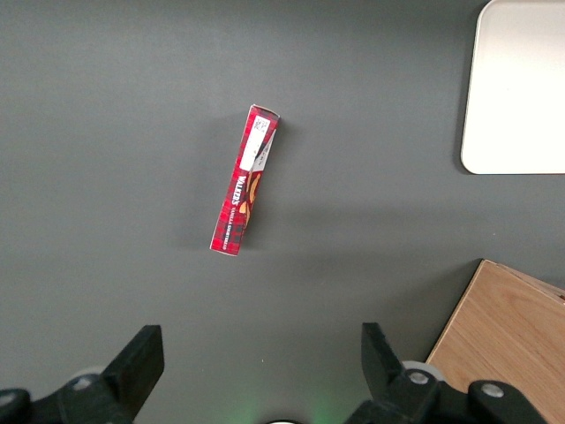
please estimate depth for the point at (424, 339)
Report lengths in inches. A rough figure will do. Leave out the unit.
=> 26
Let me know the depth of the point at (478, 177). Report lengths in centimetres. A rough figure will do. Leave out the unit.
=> 58
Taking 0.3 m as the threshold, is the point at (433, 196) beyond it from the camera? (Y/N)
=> Y
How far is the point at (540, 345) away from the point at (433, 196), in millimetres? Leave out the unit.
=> 260
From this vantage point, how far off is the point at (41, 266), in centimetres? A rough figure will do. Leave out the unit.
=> 60
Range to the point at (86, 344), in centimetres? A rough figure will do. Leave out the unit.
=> 64
